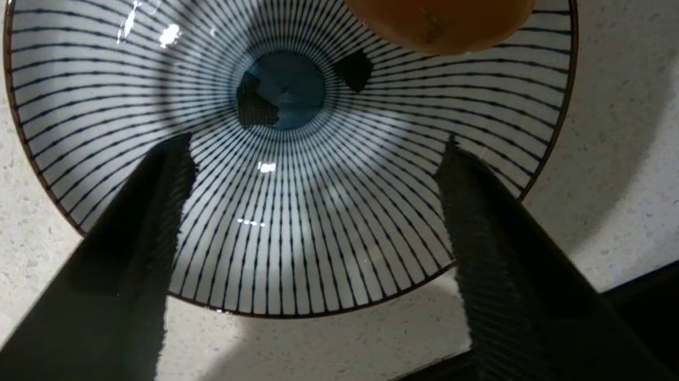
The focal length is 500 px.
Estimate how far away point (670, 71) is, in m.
0.19
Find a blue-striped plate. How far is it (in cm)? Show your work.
Location: (119, 80)
Edge pixels: (12, 110), (566, 110)
Apparent span = 566 - 12 = 554 px
Real span ≈ 19.1 cm
Distance from the camera = focal length * real span / apparent span = 500 * 19.1 / 554 = 17.2 cm
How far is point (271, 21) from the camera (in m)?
0.17
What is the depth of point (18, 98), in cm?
16.7
